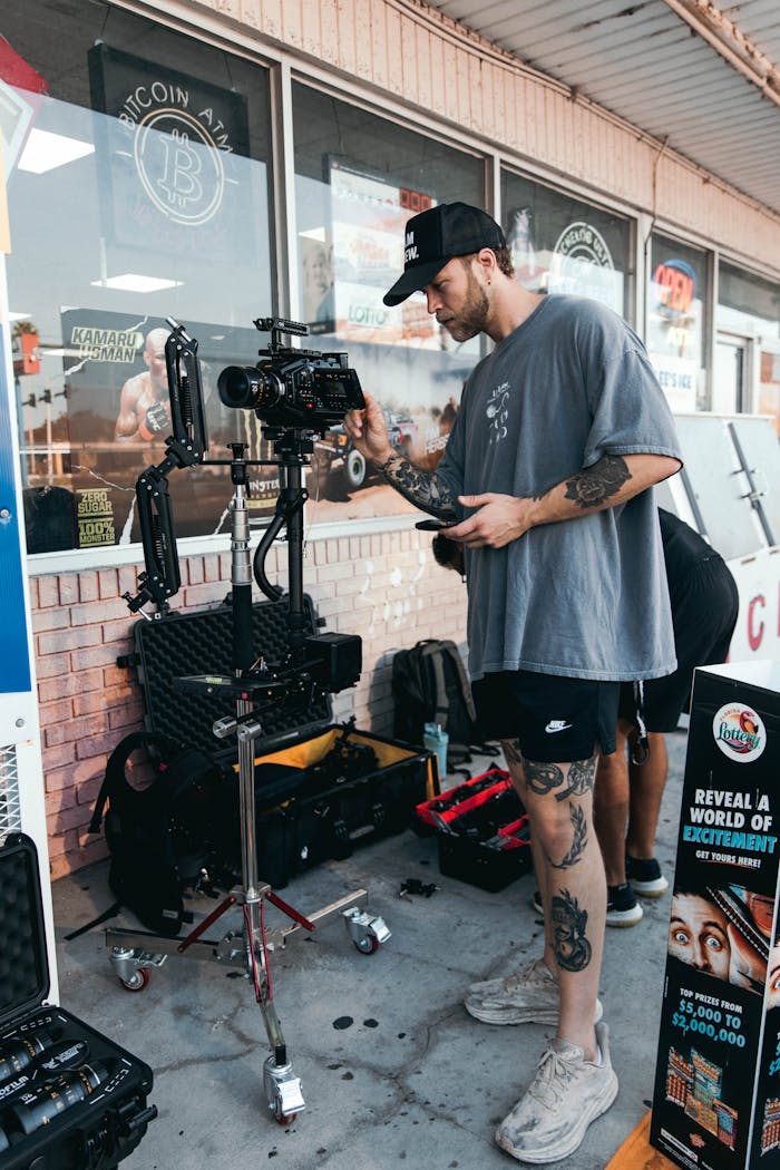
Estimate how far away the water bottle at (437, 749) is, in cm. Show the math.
Edges: (440, 724), (440, 781)
Physical size ≈ 26.4 cm
Size in pixels = 781 − 724 = 57 px
Focal length ≈ 870 px
Distance from the camera = focal length × physical size / size in pixels = 870 × 26.4 / 57 = 402.9 cm
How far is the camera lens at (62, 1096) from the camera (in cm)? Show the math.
Edges: (5, 1131), (106, 1070)
Physical size ≈ 20.6 cm
Size in pixels = √((106 − 5)² + (1131 − 1070)²) = 118 px
Distance from the camera = focal length × physical size / size in pixels = 870 × 20.6 / 118 = 151.9 cm
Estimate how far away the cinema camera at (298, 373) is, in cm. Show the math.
Edges: (254, 325), (365, 399)
Physical size ≈ 30.4 cm
Size in pixels = √((365 − 254)² + (399 − 325)²) = 133 px
Distance from the camera = focal length × physical size / size in pixels = 870 × 30.4 / 133 = 198.9 cm
